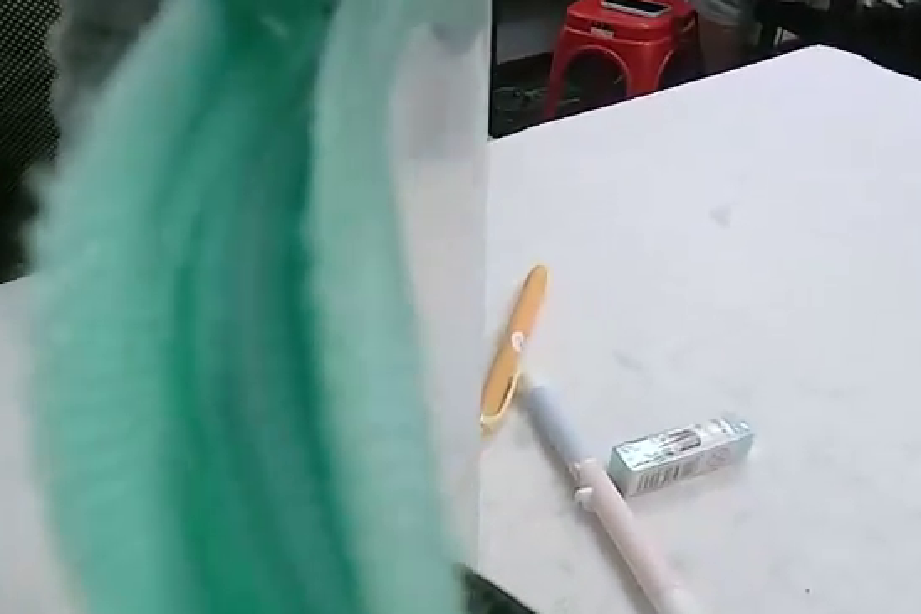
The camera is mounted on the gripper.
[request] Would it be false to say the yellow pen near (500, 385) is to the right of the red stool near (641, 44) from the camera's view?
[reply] yes
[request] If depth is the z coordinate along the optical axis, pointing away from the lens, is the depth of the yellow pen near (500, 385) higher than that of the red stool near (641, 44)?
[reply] no
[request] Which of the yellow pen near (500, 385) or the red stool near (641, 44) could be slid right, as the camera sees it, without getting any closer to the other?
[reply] the red stool
